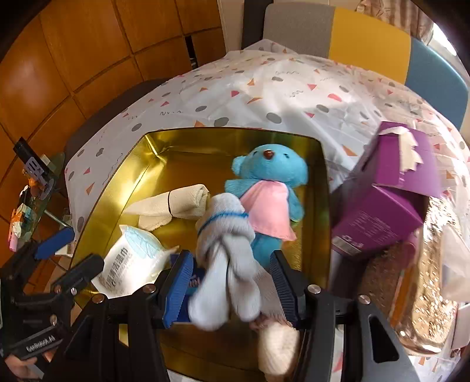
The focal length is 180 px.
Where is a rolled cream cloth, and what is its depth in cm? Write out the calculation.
Location: (176, 203)
Opposite edges: (164, 192), (171, 221)
Size in the image = sqrt((171 - 164)**2 + (221 - 192)**2) = 30 px
Physical size ~ 3.6 cm
Depth = focal length * physical size / size in the image = 180 * 3.6 / 30 = 21.6 cm
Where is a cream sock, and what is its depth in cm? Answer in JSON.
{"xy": [279, 347], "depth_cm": 11.3}
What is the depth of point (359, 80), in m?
0.456
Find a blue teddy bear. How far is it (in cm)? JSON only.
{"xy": [270, 170], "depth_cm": 17.2}
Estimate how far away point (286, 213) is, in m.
0.179
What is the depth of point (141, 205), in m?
0.213
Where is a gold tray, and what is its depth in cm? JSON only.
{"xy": [123, 182], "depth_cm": 24.5}
